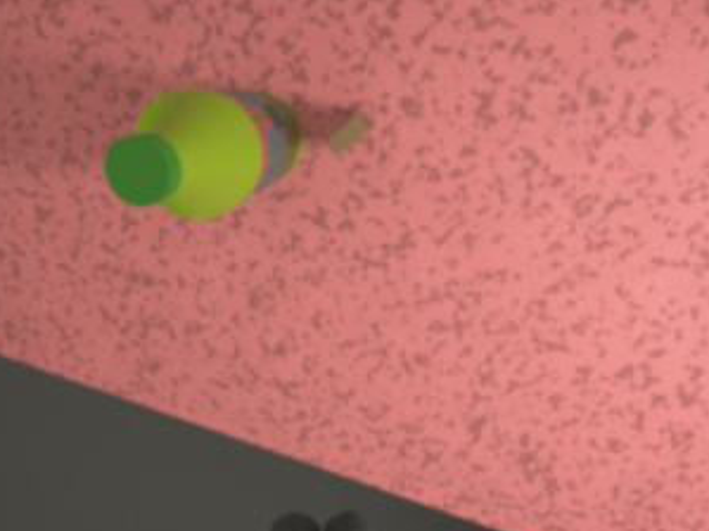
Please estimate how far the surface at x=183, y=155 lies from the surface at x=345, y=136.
12 centimetres
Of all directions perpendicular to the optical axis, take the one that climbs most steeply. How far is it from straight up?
72 deg
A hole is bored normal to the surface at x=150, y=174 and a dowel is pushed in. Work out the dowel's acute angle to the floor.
90 deg
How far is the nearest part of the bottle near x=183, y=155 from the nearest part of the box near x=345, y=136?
3 centimetres
